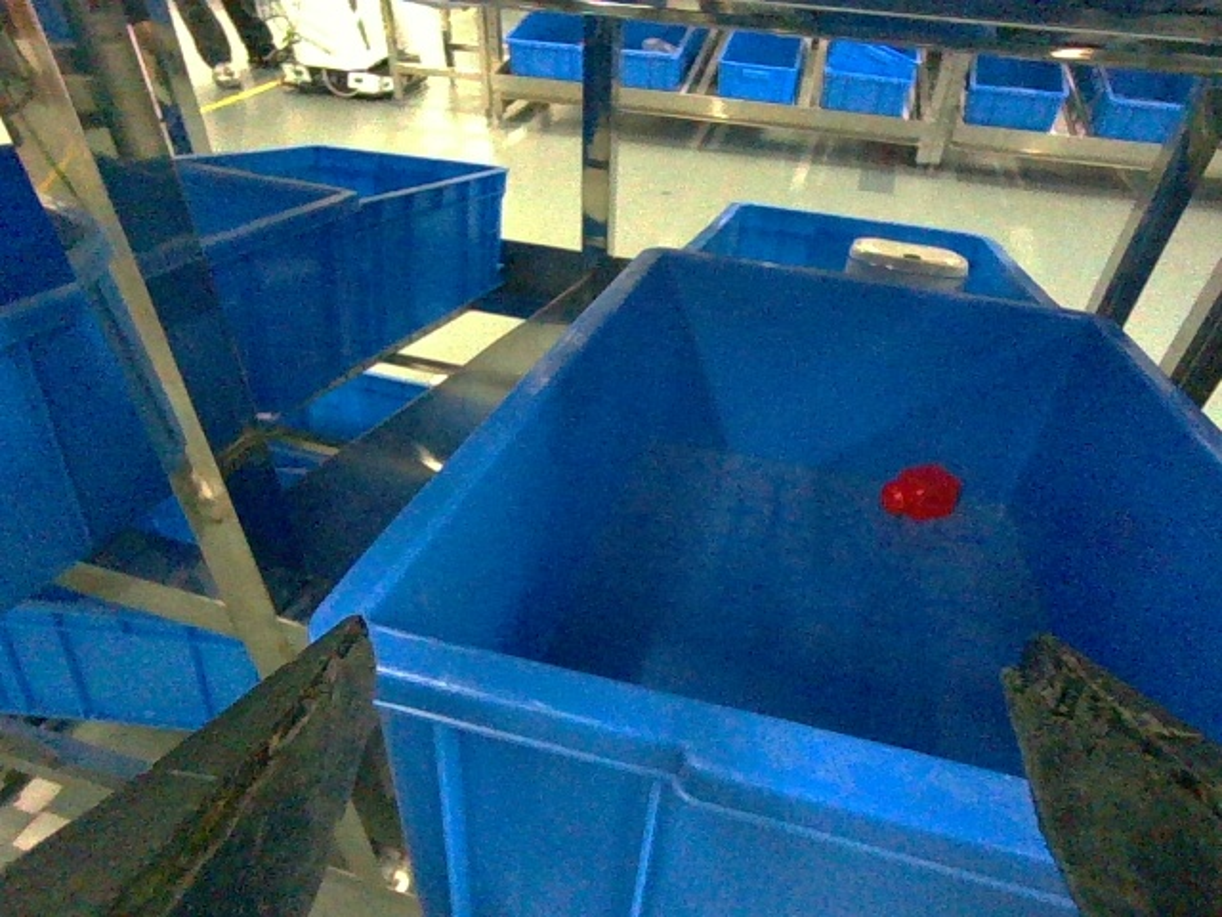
farther from lens, the red block or the deep blue bin ... the red block
required jaw opening for the red block ... 63 mm
